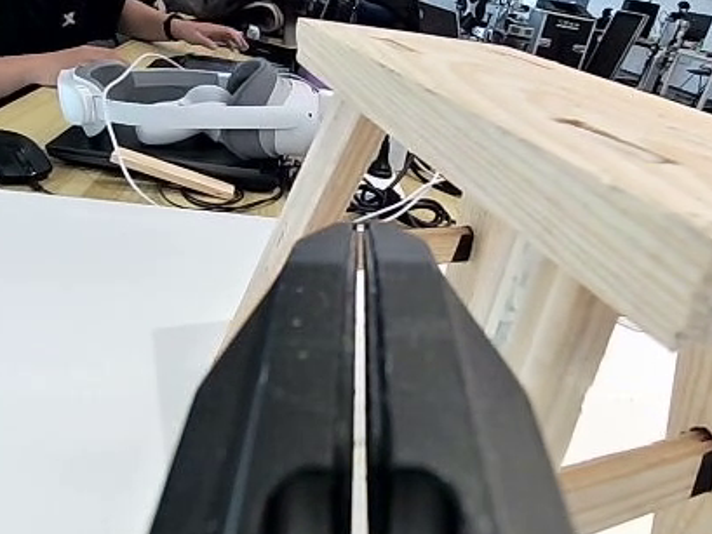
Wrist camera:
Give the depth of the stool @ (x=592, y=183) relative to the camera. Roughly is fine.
102 mm
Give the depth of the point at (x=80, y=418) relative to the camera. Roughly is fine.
309 mm
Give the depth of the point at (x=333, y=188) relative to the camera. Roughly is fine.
242 mm
